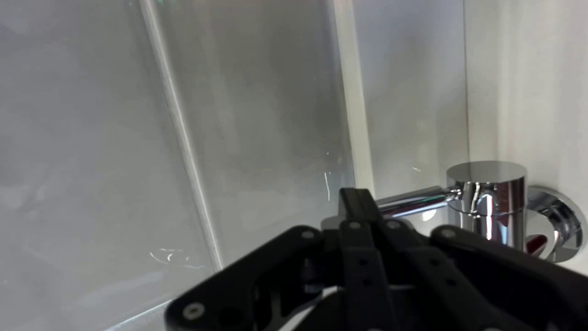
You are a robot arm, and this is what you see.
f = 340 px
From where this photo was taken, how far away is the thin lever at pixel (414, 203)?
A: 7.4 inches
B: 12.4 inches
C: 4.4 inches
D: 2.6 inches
A
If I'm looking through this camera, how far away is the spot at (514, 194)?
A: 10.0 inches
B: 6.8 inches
B
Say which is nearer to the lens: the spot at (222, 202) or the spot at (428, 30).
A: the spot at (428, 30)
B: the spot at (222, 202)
B
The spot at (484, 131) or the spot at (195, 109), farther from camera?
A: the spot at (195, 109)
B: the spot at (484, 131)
B
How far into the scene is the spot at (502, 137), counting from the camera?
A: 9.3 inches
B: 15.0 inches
A
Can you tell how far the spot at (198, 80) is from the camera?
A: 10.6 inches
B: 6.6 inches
B
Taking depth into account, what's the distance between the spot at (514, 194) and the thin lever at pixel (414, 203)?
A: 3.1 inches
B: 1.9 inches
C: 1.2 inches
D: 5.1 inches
B
